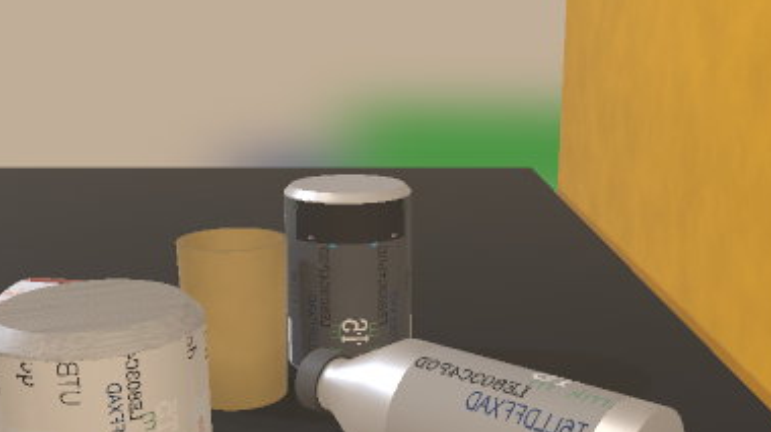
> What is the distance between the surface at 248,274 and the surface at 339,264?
Approx. 5.8 cm.
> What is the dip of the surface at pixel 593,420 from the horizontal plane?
Approx. 28 degrees.
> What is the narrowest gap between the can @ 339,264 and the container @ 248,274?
Approx. 1.0 cm.
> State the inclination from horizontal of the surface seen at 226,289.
Approx. 88 degrees.
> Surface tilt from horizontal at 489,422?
Approx. 53 degrees.
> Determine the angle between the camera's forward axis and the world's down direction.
Approx. 79 degrees.
